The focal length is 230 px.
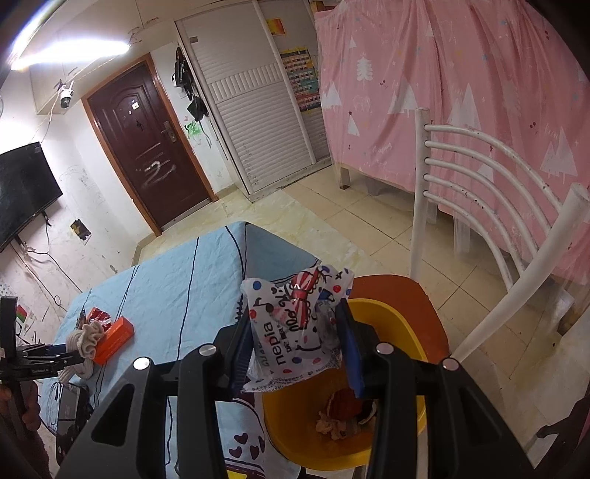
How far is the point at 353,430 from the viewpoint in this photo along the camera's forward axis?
323mm

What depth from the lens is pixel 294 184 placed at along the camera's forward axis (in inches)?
86.16

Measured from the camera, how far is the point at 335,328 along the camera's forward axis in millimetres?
101

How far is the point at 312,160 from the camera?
220.9 cm

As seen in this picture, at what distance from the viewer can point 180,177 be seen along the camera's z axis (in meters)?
2.248

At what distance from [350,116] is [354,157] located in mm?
299

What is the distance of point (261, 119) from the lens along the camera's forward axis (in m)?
1.778

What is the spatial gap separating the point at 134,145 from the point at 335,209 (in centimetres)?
222.6

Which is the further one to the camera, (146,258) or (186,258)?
(146,258)

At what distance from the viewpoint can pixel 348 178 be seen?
1813 mm

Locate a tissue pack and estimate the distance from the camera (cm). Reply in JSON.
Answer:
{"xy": [295, 328], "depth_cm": 9.2}

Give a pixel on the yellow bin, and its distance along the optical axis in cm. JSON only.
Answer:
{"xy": [384, 317], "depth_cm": 30.0}

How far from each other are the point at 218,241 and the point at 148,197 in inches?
98.41

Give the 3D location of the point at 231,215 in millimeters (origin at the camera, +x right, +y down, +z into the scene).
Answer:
(-623, -346, 2112)

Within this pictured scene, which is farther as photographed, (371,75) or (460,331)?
(371,75)

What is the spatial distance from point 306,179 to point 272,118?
0.709m

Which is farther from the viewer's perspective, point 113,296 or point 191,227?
point 191,227

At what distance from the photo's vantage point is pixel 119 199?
195.9cm

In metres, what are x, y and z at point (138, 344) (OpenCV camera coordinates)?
(-0.208, 0.122, 0.227)
